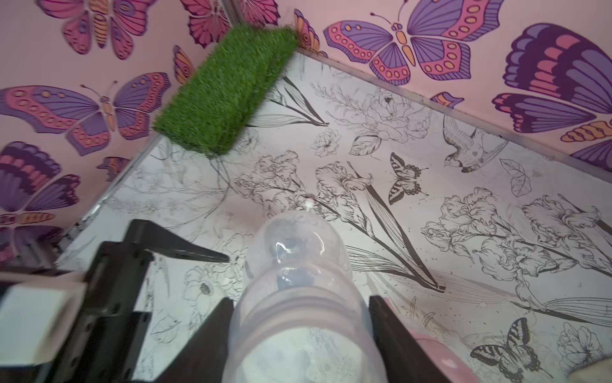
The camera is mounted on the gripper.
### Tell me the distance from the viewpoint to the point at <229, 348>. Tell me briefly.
Roughly 0.074 meters.

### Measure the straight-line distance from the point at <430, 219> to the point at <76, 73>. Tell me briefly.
The distance is about 0.716 meters.

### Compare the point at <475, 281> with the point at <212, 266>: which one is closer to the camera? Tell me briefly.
Pretty sure it's the point at <475, 281>.

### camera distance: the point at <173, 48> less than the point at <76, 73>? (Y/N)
N.

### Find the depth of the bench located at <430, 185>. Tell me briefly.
It's 0.384 meters away.

